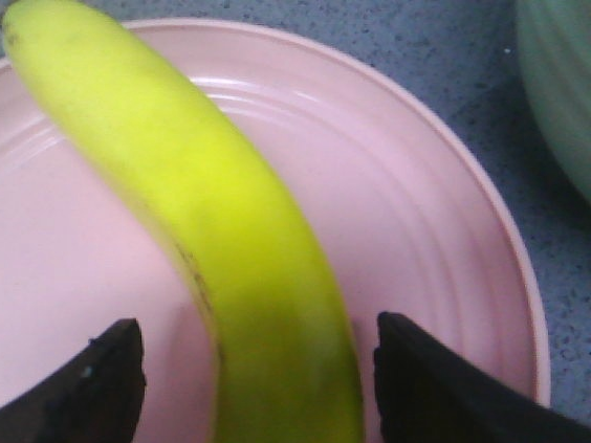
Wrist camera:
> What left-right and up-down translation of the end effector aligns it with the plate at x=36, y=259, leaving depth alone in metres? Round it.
left: 0.07 m, up: 0.01 m
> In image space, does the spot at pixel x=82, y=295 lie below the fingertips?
no
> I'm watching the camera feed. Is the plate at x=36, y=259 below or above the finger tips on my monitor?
above
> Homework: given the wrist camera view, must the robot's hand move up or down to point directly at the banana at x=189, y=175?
up
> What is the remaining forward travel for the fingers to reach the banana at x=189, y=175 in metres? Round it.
0.02 m
